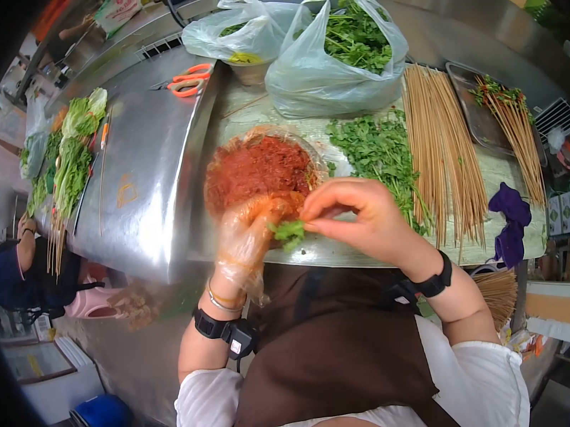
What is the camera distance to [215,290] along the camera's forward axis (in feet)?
0.79

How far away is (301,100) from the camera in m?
0.38

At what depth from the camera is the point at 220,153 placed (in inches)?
14.86

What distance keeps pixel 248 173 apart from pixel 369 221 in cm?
23.4

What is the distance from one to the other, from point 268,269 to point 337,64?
47.1cm

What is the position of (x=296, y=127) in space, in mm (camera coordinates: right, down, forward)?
(22, -181, 435)

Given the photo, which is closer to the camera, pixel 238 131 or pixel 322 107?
pixel 322 107

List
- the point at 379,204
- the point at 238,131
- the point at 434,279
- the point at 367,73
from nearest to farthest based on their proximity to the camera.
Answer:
1. the point at 379,204
2. the point at 434,279
3. the point at 367,73
4. the point at 238,131

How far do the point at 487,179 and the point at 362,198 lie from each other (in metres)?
0.44

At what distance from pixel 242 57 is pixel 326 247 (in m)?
0.40

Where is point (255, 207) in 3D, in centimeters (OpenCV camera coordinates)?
(-3.3, -0.7, 25.0)

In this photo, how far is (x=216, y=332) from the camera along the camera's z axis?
25.1 cm

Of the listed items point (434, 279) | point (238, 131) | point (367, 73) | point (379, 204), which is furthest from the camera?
point (238, 131)

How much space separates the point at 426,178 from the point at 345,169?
0.17 meters

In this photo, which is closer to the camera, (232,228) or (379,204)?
(379,204)

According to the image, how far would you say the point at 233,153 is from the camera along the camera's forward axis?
0.38 meters

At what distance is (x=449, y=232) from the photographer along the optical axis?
13.72 inches

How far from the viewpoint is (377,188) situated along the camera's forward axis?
19.1 centimetres

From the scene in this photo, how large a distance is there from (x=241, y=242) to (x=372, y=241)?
0.448 feet

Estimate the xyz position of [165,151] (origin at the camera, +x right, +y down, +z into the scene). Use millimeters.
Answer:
(-217, -111, 338)

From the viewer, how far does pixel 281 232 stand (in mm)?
239

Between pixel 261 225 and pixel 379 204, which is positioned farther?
pixel 261 225

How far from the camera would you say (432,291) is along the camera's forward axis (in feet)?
0.71
